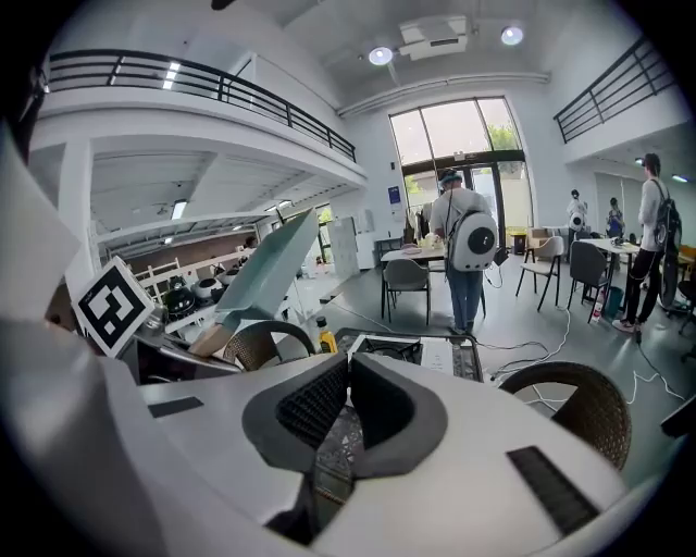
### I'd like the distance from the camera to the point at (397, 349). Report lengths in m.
0.49m

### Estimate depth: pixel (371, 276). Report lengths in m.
4.02m

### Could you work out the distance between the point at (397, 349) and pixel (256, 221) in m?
2.52m

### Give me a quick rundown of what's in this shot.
A fisheye view past a gripper's dark jaws into a bright, high-ceilinged room with tables, chairs, cables on the floor and several people standing around, some wearing backpacks.

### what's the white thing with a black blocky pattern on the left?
a square fiducial marker

